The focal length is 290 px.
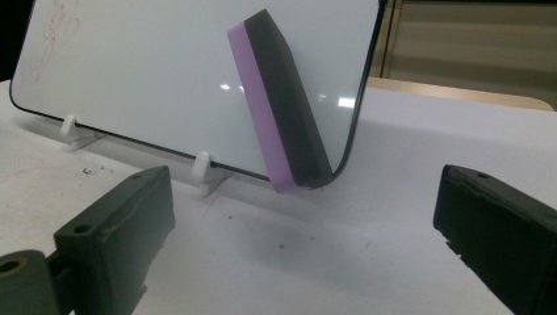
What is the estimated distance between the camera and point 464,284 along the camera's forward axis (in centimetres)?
16.3

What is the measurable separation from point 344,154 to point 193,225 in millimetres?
118

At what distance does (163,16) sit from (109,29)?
6.8 cm

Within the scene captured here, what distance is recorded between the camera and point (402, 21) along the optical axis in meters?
1.163

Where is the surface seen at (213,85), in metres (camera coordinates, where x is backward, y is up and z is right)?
(-0.228, 0.057, -0.052)

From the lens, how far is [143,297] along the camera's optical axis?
0.163m

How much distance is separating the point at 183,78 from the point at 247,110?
0.070 meters

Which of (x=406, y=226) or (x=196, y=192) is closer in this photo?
(x=406, y=226)

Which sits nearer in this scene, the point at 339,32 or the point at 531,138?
the point at 339,32

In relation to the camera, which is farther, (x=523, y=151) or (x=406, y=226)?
(x=523, y=151)

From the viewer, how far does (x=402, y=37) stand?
1.194 metres

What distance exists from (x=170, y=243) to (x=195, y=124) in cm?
9.3

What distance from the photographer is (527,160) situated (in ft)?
0.846

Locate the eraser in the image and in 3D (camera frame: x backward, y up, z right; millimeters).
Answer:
[279,99], at (-155, 31, 1)

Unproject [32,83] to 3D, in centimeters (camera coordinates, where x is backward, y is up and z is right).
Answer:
(-31.8, 8.3, -27.6)

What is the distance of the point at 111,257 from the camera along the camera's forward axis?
2.40 inches

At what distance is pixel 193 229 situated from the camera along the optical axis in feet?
0.666

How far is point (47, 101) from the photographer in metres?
0.304
